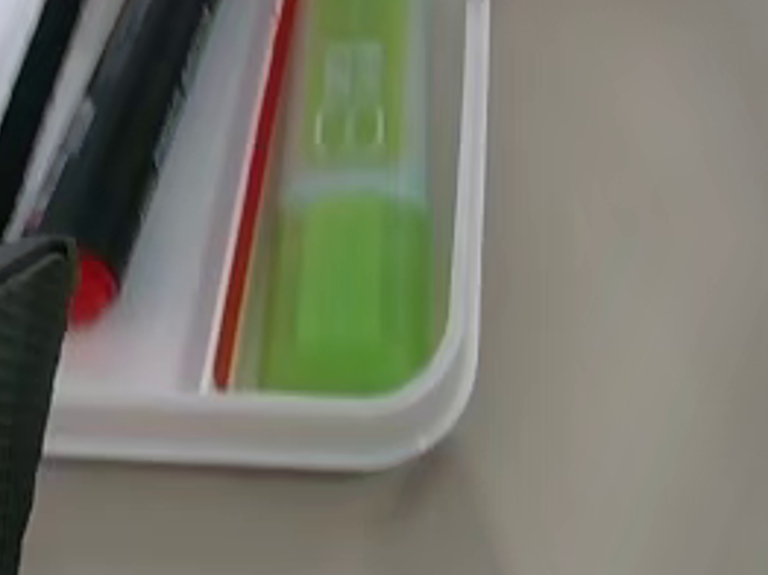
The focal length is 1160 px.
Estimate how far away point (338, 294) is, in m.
0.177
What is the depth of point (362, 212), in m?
0.187
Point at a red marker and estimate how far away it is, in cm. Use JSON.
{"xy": [156, 101], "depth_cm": 21.3}
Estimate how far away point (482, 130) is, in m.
0.215
